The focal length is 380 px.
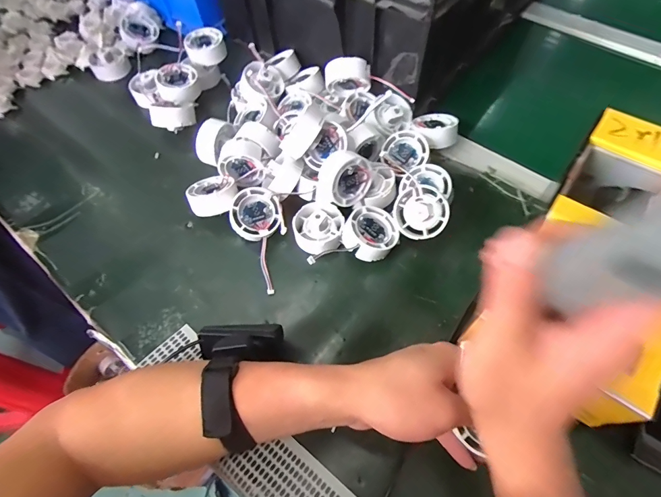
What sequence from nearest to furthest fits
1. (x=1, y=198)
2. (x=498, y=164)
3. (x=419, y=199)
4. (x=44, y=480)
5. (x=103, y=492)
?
(x=44, y=480), (x=419, y=199), (x=498, y=164), (x=1, y=198), (x=103, y=492)

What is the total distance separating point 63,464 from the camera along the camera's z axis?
0.852 ft

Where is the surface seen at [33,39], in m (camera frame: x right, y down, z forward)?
(-0.491, -0.345, 0.624)

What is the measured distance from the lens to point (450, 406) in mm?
252

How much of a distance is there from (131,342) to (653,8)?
1.129 metres

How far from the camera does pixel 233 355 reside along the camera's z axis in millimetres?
300

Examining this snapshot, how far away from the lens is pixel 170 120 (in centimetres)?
49.3

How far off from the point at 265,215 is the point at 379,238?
0.126 m

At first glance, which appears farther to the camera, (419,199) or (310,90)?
(310,90)

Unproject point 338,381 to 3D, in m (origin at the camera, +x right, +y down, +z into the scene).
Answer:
(0.006, 0.093, 0.262)

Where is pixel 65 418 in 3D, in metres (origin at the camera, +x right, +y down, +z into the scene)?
(-0.196, 0.125, 0.279)

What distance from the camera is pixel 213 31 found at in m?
0.533

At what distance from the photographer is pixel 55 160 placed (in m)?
0.529

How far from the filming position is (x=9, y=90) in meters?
0.592

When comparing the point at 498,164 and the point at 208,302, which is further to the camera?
the point at 498,164

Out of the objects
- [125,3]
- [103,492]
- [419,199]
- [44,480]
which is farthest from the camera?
[103,492]

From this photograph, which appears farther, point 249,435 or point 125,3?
point 125,3

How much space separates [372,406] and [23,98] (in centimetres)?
68.2

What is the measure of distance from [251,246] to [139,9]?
0.485 metres

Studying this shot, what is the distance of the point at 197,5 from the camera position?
558 millimetres

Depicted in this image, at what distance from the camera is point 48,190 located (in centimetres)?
53.2

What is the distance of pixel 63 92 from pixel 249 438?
62.5 centimetres

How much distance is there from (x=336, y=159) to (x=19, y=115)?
50.8 centimetres
